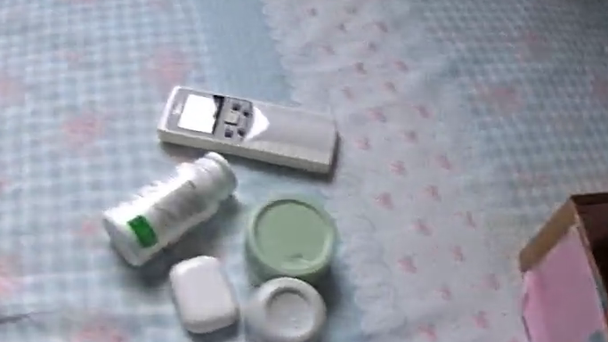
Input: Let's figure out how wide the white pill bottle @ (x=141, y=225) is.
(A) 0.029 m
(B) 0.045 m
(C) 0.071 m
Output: B
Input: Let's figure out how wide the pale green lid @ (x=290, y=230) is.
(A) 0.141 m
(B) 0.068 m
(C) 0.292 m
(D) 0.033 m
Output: B
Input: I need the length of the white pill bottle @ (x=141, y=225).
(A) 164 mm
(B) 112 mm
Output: B
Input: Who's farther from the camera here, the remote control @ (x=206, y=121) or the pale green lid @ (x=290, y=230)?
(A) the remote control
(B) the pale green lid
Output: A
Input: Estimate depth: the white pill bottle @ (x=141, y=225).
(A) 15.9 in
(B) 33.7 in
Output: A
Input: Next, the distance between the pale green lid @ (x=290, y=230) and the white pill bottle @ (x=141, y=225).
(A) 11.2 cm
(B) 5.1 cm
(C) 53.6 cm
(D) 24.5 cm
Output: A
